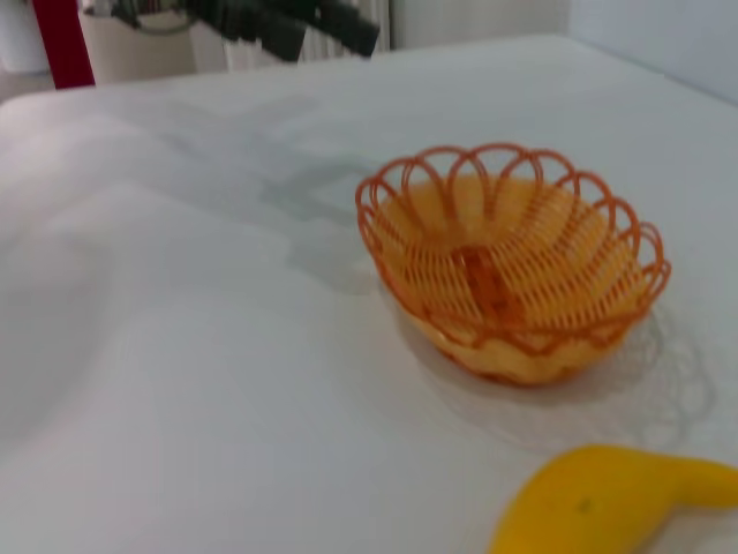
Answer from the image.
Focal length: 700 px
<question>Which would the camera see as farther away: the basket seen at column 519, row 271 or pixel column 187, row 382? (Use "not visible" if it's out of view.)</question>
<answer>The basket seen at column 519, row 271.</answer>
